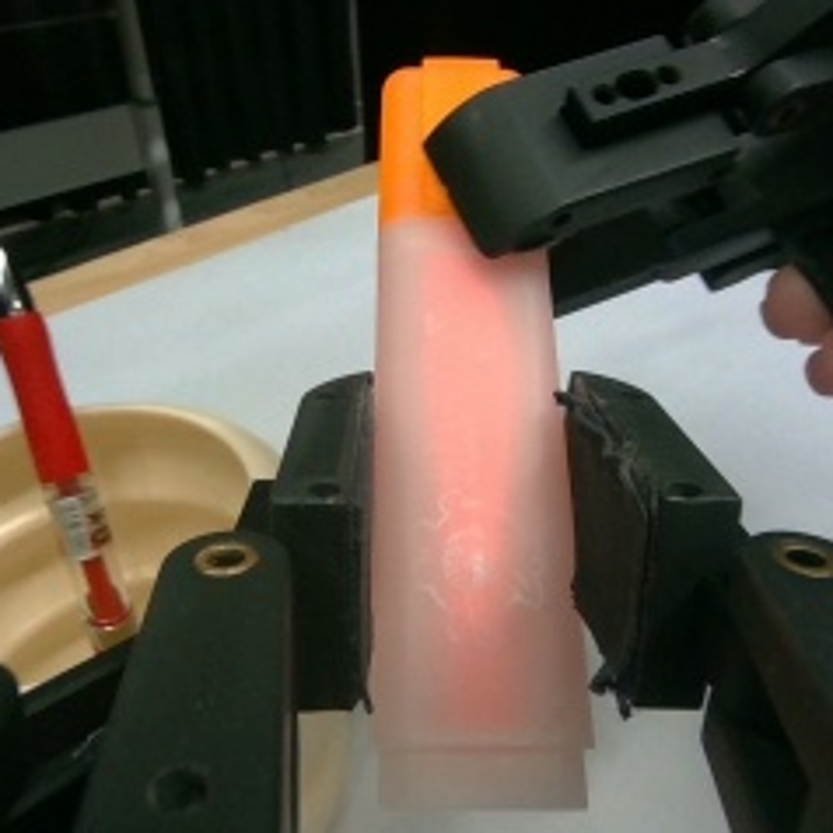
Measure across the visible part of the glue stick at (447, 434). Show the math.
Physical span ~ 2.2 cm
Opposite edges: (376, 434), (561, 434)
Span in pixels = 561 - 376 = 185 px
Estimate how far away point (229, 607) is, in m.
0.063
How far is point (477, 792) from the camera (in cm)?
7.8
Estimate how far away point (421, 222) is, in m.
0.099
